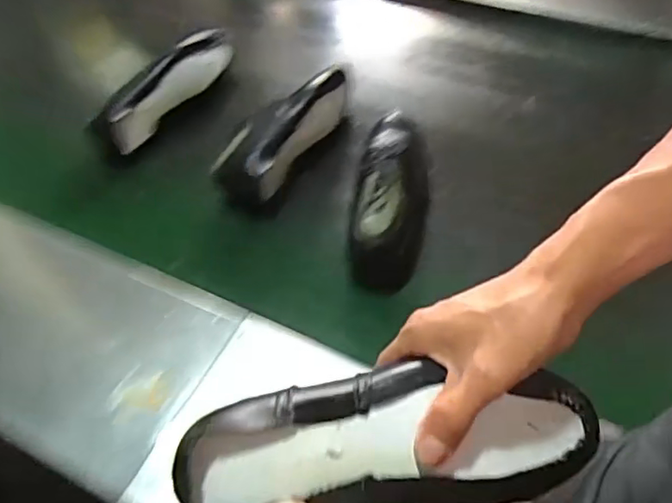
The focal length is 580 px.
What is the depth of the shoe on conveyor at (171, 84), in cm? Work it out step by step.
Opposite edges: (103, 142), (227, 34)
Physical span ≈ 25.8 cm
Apparent span = sqrt((227 - 103)^2 + (142 - 34)^2) = 164 px
Depth = focal length * physical span / apparent span = 580 * 25.8 / 164 = 91.2 cm
